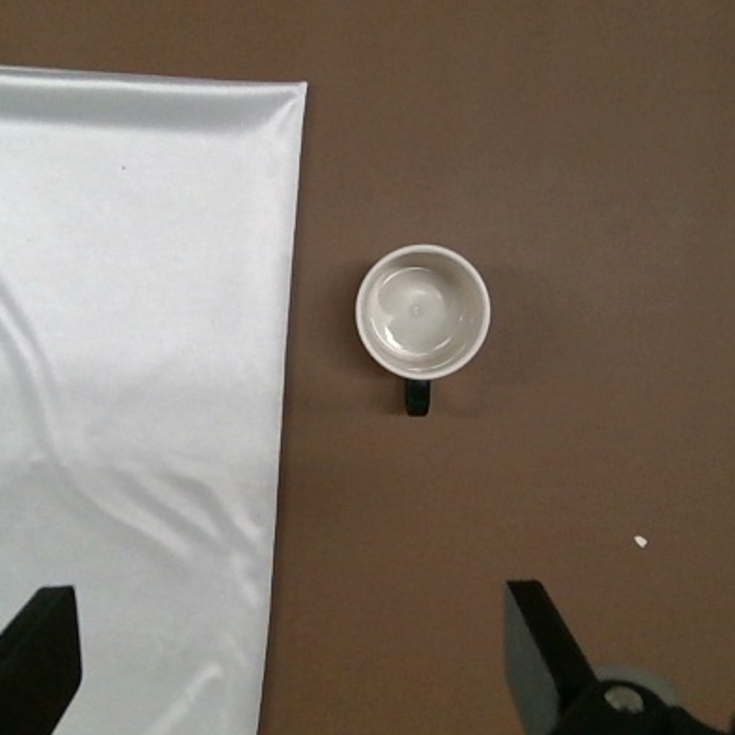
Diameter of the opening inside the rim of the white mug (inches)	3 in
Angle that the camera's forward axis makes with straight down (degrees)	5 deg
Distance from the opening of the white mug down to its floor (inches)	3 in
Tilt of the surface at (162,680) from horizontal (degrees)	1 deg
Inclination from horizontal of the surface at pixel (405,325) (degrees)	1 deg
